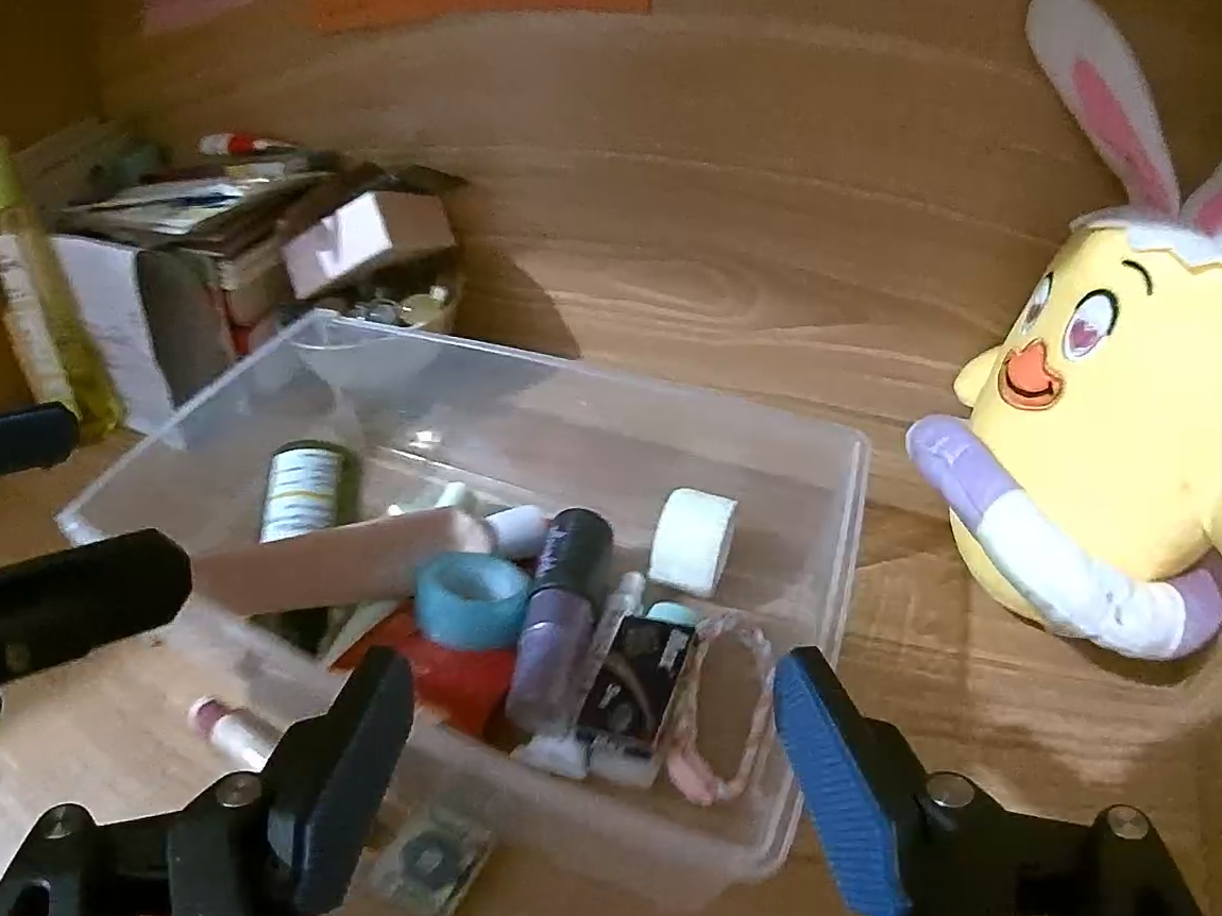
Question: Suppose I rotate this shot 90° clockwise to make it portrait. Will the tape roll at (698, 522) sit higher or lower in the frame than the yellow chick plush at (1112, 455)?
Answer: Higher

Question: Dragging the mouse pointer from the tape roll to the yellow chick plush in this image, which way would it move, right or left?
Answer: Right

